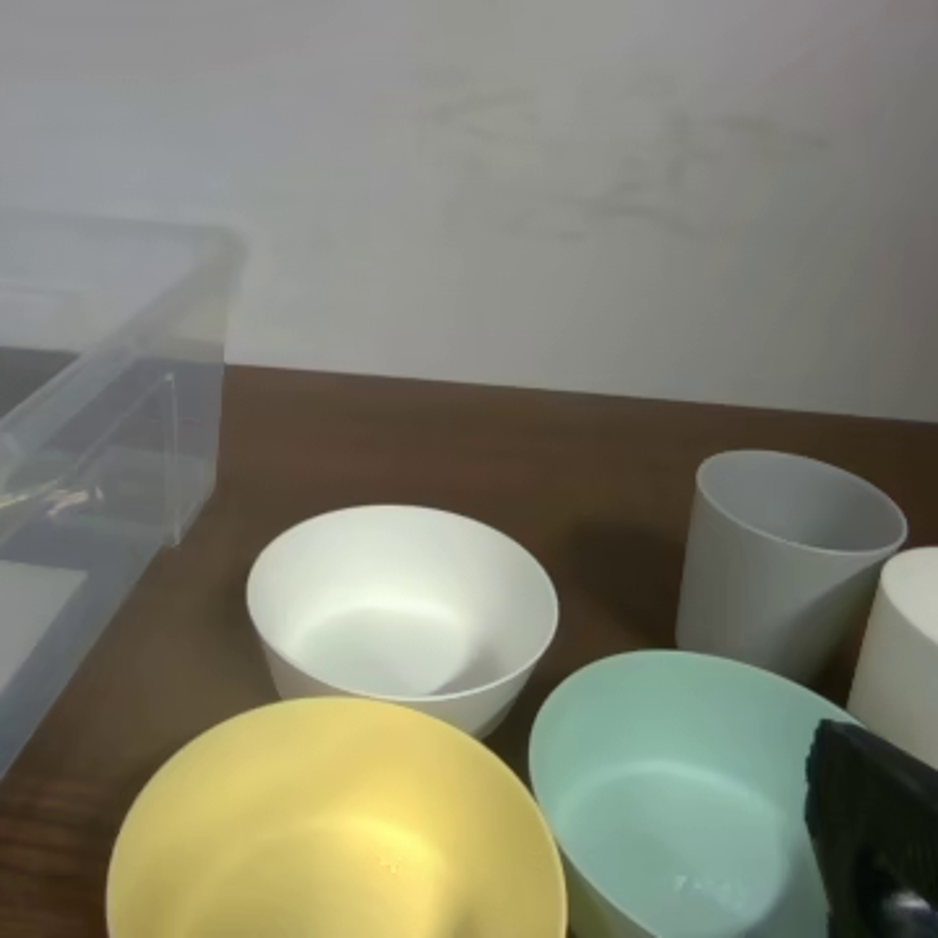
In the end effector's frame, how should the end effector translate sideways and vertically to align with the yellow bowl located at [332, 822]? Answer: To line the gripper up with the yellow bowl located at [332, 822] in its own frame, it should move 1 cm to the left and 15 cm down.
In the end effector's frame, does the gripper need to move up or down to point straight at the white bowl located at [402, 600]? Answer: In the gripper's own frame, pointing straight at the white bowl located at [402, 600] requires the gripper to move down.
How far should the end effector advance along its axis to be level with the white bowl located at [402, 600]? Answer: The approach-axis offset between the TCP and the white bowl located at [402, 600] is 25 cm.
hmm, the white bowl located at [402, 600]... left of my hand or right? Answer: The white bowl located at [402, 600] is positioned to the gripper's right.
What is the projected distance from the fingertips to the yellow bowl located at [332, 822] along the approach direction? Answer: To be level with the yellow bowl located at [332, 822], the gripper must still advance 13 cm.
